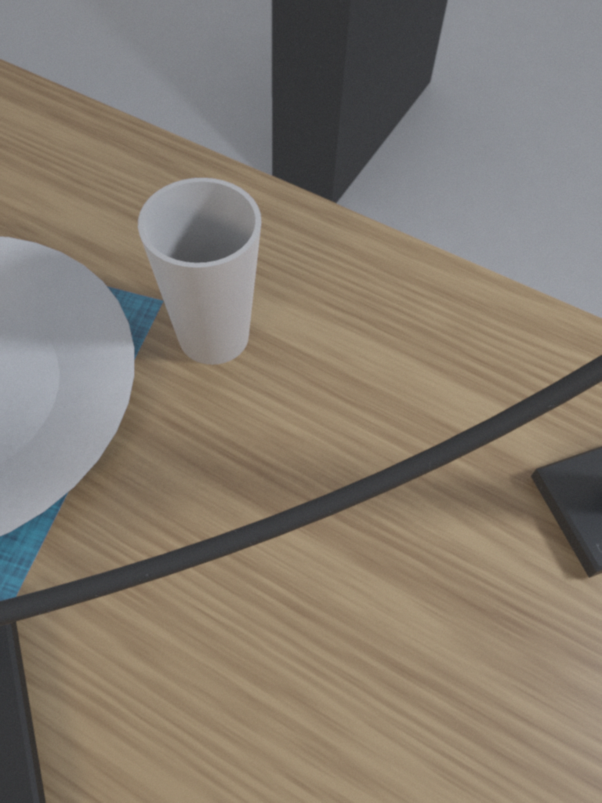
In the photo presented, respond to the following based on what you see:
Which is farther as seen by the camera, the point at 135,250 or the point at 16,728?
the point at 135,250

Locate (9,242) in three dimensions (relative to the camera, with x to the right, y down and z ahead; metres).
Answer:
(-0.199, -0.108, 0.488)

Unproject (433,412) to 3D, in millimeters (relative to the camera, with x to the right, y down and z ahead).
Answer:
(83, 7, 452)

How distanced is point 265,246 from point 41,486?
0.759 ft

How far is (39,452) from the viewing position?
1.371 feet

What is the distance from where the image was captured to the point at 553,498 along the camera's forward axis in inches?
16.12

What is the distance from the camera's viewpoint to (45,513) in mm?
408

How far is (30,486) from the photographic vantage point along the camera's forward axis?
0.402 metres

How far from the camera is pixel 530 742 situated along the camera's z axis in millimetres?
356

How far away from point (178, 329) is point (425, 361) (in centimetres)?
16.1

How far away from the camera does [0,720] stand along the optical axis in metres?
0.339

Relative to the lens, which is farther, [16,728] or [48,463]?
[48,463]

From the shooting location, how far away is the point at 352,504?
24.7cm

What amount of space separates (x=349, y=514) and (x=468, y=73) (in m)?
1.778

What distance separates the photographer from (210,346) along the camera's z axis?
444 millimetres

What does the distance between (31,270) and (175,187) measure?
0.142 m

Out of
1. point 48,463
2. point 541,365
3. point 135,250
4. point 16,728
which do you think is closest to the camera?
point 16,728

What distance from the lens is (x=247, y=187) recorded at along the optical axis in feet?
1.798

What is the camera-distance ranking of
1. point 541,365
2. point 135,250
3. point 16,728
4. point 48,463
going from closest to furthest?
point 16,728, point 48,463, point 541,365, point 135,250

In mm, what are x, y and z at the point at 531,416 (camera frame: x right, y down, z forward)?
(77, 5, 238)

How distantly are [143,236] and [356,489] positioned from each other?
205 mm

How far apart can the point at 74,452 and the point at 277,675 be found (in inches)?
6.63
